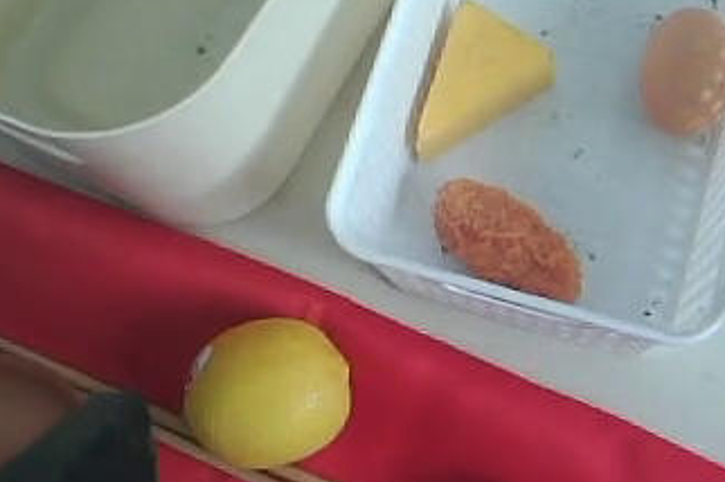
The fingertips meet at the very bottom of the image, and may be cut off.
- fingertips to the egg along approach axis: 13.7 inches
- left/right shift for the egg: Right by 4.2 inches
